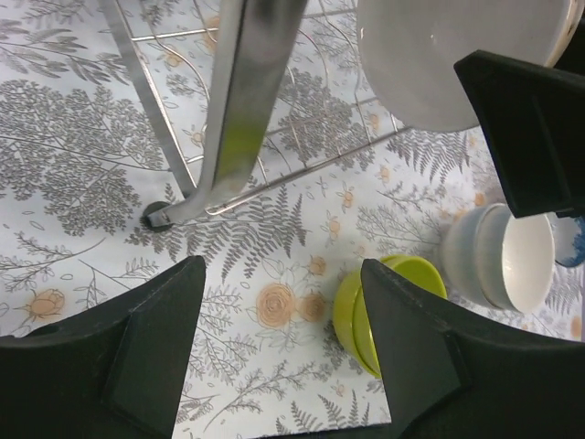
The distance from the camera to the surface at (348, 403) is 14.2 inches.
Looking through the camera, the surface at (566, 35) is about 5.9 inches away.
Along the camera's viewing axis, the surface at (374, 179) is 15.4 inches out.
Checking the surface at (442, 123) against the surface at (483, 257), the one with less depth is the surface at (442, 123).
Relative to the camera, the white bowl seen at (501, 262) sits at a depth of 13.5 inches.
